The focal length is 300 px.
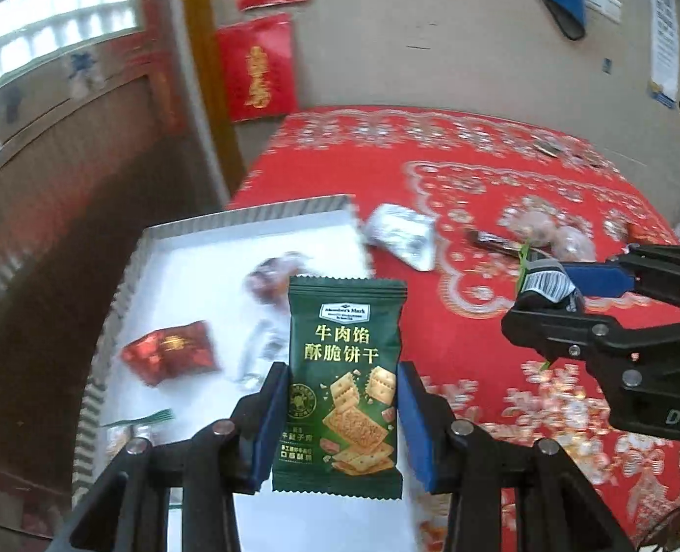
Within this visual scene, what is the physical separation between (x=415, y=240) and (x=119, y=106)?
49.8cm

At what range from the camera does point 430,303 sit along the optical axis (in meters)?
0.242

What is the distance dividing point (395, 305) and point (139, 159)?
521 mm

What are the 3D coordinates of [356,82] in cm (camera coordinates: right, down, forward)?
(3.8, -45.3, 59.9)

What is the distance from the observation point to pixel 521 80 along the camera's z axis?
0.532m

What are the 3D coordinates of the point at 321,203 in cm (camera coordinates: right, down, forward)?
(-1.8, -7.1, 28.6)

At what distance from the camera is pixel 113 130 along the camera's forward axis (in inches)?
13.14

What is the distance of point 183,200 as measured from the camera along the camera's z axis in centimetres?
57.1

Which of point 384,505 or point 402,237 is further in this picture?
point 402,237

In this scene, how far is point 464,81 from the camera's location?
567 mm

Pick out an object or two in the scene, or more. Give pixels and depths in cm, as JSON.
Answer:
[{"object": "striped tray", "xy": [248, 219], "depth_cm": 28.7}, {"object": "green cracker packet", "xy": [344, 386], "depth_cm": 11.3}]

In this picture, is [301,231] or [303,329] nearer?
[303,329]

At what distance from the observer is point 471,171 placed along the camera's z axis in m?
0.400

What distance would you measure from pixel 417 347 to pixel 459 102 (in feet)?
2.182

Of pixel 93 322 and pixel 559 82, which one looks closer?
pixel 93 322

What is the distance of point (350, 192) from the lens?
35.9 cm

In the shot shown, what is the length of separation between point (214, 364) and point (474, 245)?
26.4 cm

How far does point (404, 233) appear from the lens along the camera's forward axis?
27.5 centimetres
